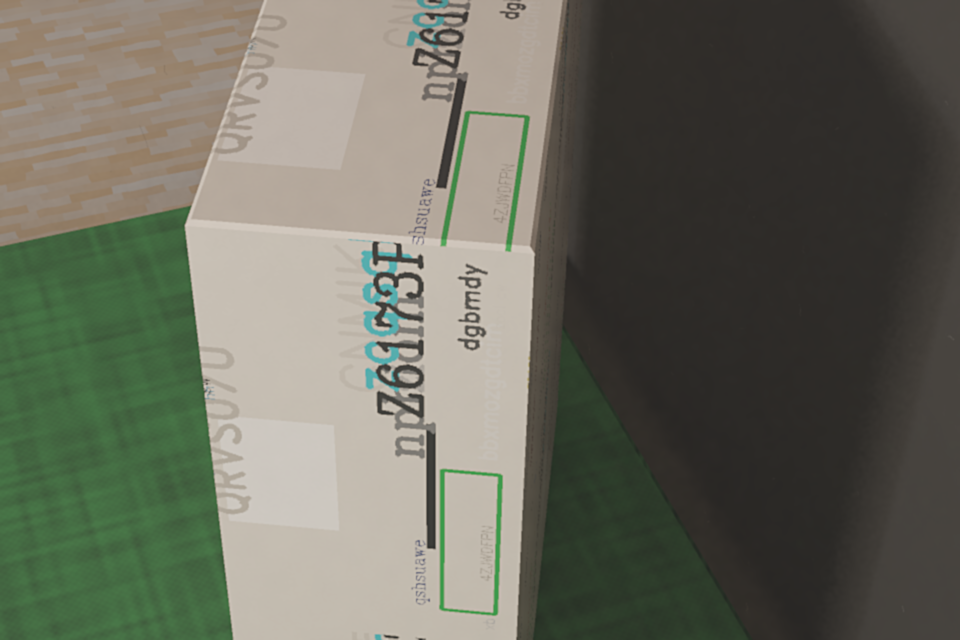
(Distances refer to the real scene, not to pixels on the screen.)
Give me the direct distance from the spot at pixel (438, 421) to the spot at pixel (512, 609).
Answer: 51 millimetres
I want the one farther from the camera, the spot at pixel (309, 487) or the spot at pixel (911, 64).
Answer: the spot at pixel (911, 64)
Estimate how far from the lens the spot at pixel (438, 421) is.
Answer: 321 millimetres
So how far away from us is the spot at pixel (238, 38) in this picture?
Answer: 1990 millimetres
